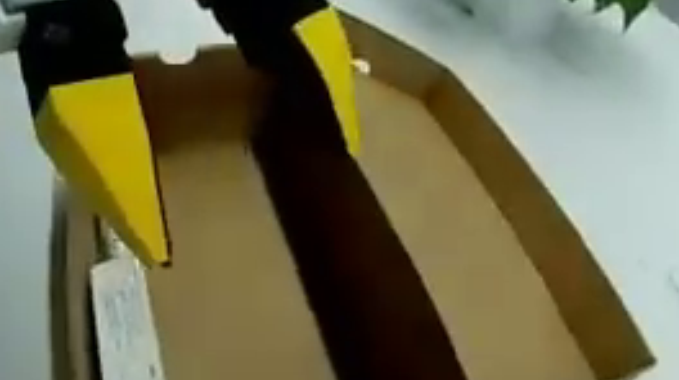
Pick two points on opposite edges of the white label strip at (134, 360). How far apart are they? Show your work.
Real size ≈ 2.8 cm
Edges: (99, 366), (160, 356)
Size in pixels = √((160 − 99)² + (366 − 356)²) = 62 px
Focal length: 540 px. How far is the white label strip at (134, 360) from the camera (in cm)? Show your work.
Depth = focal length × real size / size in pixels = 540 × 2.8 / 62 = 24.4 cm
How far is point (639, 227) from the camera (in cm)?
39.0
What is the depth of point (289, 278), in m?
0.343
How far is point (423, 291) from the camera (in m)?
0.233
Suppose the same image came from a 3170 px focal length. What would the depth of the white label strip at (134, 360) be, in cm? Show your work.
Depth = focal length × real size / size in pixels = 3170 × 2.8 / 62 = 143.2 cm
